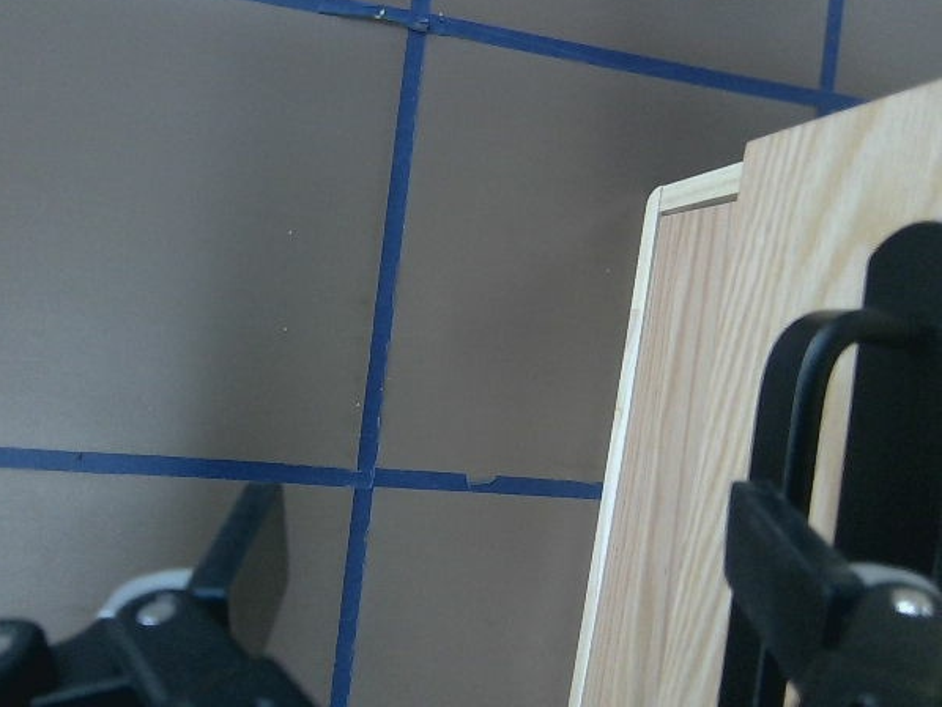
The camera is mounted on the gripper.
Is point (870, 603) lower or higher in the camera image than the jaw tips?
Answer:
lower
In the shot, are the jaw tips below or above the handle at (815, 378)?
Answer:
below
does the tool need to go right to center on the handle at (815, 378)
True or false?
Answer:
true
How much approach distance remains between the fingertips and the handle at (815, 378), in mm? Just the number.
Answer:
6
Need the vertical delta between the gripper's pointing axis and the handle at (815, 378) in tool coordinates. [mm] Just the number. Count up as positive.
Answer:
27
